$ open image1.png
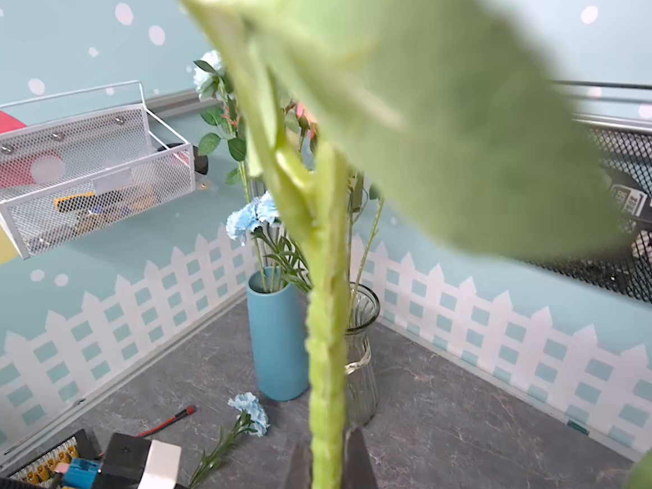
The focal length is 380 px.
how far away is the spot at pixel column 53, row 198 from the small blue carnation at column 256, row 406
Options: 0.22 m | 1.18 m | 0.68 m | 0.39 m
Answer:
0.39 m
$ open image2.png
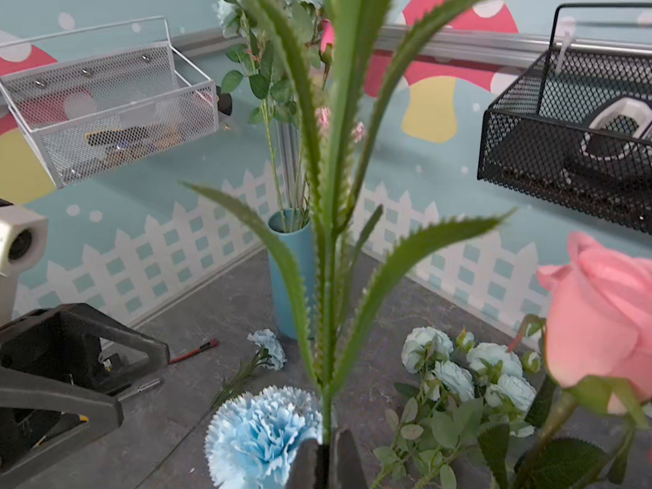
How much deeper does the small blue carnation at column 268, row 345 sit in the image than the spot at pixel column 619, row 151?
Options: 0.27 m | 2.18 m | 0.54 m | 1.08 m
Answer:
0.27 m
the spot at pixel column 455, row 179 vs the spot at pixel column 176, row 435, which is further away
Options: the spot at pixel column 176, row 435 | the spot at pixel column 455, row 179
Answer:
the spot at pixel column 455, row 179
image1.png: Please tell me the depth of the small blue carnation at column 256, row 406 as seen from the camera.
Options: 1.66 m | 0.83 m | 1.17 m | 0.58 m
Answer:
0.58 m
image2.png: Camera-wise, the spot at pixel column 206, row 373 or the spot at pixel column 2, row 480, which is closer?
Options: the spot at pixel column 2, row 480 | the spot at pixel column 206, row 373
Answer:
the spot at pixel column 2, row 480
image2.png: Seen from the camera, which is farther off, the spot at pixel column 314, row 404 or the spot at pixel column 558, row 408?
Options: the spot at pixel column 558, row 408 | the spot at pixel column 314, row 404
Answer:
the spot at pixel column 314, row 404
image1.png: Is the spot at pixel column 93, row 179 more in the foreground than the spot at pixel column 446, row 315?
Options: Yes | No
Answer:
Yes
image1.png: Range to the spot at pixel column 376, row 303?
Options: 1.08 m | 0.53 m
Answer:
0.53 m
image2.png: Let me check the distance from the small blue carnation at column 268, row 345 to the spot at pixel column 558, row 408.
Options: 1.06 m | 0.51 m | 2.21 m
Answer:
0.51 m
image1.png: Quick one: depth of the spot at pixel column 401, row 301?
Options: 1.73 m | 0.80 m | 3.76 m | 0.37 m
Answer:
0.80 m
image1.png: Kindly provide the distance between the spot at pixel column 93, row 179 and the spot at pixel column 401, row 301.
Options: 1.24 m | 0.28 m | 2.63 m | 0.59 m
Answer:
0.59 m
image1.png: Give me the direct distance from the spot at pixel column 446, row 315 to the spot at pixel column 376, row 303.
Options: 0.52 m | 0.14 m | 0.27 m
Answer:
0.27 m
